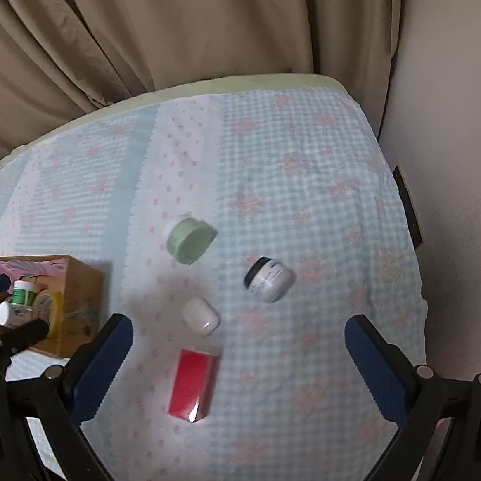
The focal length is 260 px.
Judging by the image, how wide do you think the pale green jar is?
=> Probably around 6.9 cm.
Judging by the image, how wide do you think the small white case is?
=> Probably around 5.7 cm.
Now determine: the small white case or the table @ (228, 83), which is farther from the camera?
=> The table is farther.
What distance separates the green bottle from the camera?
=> 36.4 cm from the camera.
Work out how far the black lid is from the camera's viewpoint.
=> It's 33.2 cm away.
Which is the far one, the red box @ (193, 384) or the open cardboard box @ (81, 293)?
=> The open cardboard box is further away.
